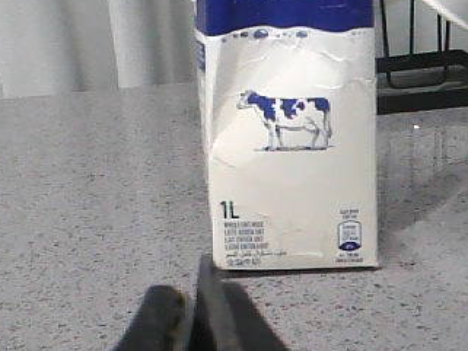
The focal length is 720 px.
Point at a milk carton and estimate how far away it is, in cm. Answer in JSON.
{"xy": [290, 70], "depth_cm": 29.7}
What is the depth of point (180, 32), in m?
0.714
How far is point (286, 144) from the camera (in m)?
0.307
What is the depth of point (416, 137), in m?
0.496
